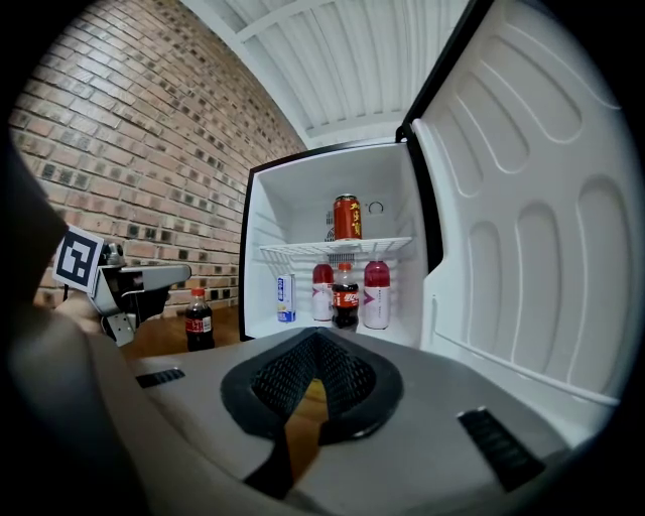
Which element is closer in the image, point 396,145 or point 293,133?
point 396,145

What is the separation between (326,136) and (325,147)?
1.912 m

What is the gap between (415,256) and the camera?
0.861 feet

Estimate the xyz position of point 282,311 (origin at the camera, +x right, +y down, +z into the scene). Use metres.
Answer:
(-0.108, 0.153, 0.389)

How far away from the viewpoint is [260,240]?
1.238 feet

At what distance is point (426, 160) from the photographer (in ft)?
0.563

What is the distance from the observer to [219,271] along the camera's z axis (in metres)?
0.666

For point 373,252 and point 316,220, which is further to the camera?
point 316,220

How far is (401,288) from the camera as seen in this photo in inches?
13.73

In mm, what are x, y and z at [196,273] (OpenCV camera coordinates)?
(-554, 80, 551)

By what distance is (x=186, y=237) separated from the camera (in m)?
0.514

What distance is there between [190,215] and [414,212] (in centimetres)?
79.3

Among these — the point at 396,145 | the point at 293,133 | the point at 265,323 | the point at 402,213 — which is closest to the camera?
the point at 396,145

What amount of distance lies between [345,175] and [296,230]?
0.248m

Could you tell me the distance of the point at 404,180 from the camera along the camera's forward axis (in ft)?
0.920

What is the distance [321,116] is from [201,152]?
64.99 inches

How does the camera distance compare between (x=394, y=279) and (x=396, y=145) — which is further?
(x=394, y=279)

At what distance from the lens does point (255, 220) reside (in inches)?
14.19

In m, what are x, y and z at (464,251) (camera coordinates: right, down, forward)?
(0.170, -0.005, 0.144)

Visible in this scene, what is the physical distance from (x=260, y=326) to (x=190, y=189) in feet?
2.112

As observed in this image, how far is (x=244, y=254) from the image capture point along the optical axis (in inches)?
13.38

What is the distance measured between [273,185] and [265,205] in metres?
0.061

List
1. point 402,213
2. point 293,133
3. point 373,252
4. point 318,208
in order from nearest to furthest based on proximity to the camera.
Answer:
point 402,213
point 373,252
point 318,208
point 293,133
